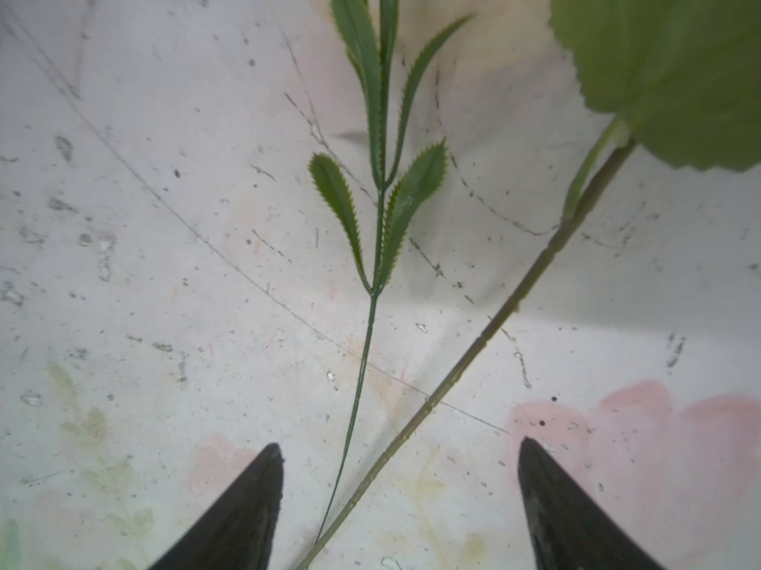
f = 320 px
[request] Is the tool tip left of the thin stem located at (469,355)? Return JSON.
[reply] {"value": true}
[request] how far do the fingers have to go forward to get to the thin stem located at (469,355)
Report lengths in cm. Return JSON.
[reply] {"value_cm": 5.0}
